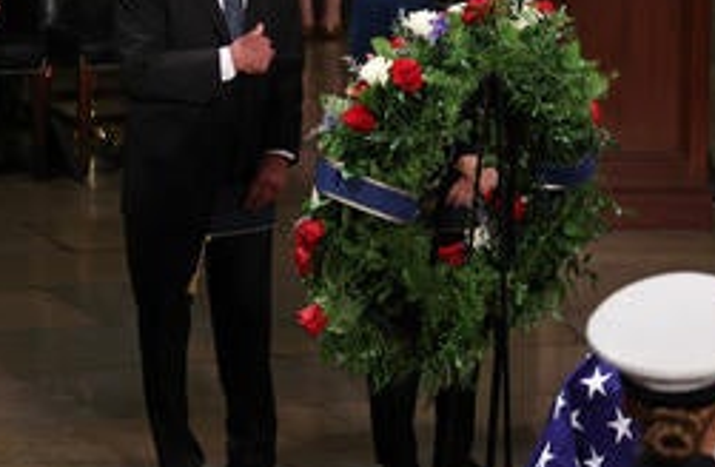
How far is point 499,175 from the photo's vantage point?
42.2 ft

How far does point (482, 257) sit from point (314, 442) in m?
3.33

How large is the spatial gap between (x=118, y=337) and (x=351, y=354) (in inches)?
204

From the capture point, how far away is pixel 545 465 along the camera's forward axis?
10.8m

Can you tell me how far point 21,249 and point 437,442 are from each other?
191 inches

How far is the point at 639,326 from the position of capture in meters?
8.63

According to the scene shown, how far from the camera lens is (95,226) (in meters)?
21.7

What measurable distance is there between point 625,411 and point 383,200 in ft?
13.1

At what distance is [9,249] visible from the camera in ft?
69.2

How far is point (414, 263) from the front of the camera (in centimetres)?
1366

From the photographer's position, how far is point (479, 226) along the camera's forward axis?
1388 cm

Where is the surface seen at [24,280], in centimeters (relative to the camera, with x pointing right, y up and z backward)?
(-105, -15, -2032)

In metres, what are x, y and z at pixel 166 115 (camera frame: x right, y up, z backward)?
(-0.45, 0.28, -15.29)

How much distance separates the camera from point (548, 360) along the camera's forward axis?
1830cm

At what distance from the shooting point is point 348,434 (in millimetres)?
17138

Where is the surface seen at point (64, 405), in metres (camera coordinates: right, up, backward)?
(-0.80, -0.47, -17.65)

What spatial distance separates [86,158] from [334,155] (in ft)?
32.0

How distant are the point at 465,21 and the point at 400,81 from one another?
0.19m
